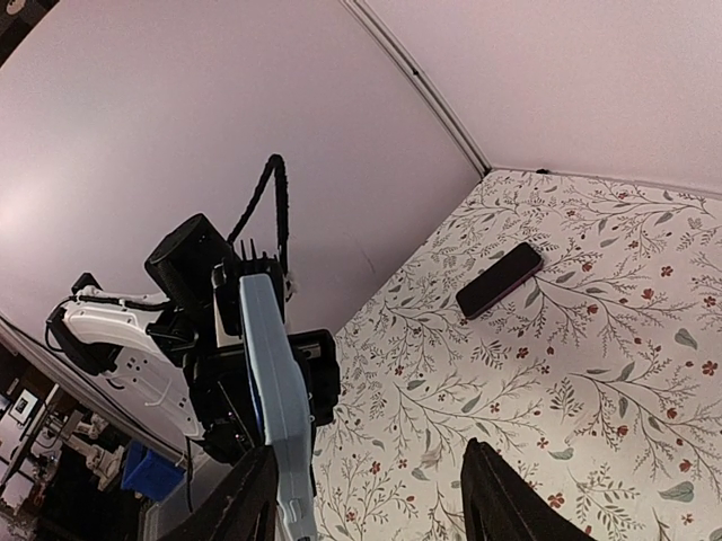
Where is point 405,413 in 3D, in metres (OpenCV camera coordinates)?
(0.061, 0.205, 0.516)

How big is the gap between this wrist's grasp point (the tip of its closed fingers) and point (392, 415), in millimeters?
469

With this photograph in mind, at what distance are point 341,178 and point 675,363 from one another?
67.0cm

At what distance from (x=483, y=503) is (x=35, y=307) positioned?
886 millimetres

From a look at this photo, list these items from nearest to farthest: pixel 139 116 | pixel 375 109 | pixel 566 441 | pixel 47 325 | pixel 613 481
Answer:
pixel 613 481 < pixel 566 441 < pixel 47 325 < pixel 139 116 < pixel 375 109

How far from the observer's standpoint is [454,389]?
1.601 feet

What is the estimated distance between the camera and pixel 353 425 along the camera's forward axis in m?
0.567

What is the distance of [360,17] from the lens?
0.692 metres

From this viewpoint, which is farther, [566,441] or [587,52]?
[587,52]

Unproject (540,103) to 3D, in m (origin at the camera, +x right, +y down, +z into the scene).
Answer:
(0.301, -0.279, 0.560)

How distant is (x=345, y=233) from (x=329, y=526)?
565mm

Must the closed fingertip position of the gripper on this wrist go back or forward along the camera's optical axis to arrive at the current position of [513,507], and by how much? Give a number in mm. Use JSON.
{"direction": "back", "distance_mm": 34}

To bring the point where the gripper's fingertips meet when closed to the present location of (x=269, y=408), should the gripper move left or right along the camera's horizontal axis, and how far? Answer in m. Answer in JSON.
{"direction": "left", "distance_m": 0.025}

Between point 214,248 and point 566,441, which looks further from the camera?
point 566,441

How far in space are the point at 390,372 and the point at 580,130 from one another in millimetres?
506

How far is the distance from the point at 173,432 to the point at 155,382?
38.9 centimetres

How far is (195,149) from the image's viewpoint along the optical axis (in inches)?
26.06

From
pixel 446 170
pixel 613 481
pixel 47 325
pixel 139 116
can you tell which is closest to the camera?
pixel 613 481

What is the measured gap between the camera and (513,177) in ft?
2.426

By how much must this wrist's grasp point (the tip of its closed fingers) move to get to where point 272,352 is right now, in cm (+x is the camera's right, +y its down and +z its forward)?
(-2.6, -2.9, 1.0)

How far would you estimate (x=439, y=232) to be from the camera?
0.798m

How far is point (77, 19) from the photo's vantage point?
1.628 ft

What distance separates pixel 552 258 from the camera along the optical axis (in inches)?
20.49

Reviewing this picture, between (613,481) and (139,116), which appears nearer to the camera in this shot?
(613,481)

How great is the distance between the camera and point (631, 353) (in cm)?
33.9

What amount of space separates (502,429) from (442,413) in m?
0.095

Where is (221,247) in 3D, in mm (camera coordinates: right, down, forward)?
(-105, -16, 274)
